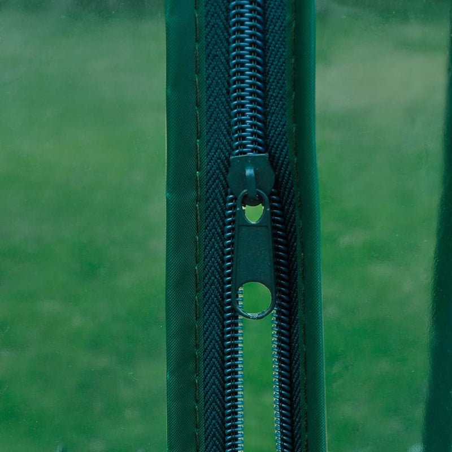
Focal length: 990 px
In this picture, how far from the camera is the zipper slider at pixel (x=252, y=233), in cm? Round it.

25 cm.

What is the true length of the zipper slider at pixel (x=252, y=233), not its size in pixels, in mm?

42 mm.

